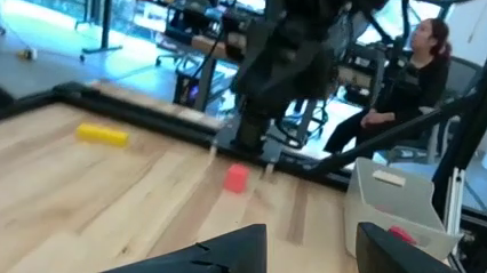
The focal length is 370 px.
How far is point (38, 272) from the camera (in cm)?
34.1
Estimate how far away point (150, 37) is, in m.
4.397
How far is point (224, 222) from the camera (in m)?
0.502
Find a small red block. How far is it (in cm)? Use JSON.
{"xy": [237, 174], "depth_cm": 58.4}
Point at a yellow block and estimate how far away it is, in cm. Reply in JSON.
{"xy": [93, 133], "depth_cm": 59.9}
